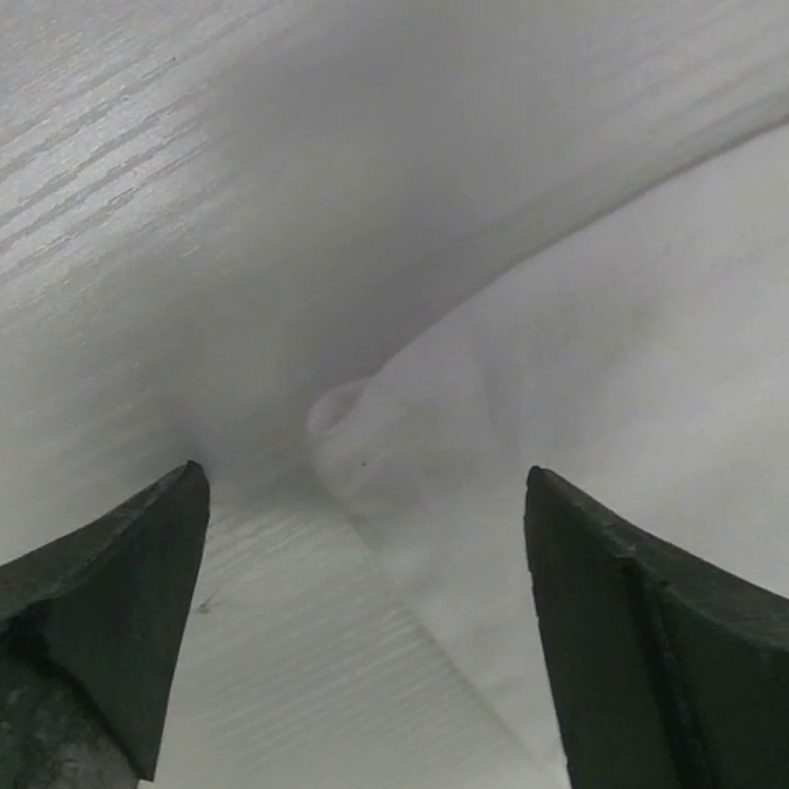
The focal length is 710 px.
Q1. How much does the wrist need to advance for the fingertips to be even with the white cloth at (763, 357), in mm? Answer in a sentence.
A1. In the pointing direction, the distance still to close between the jaws and the white cloth at (763, 357) is 28 mm.

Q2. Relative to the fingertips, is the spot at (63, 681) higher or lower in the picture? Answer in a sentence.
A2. The spot at (63, 681) is lower in the picture.

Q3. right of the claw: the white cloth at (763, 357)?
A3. yes

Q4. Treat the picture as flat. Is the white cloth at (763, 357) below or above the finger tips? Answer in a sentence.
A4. In the picture, the white cloth at (763, 357) is above the finger tips.

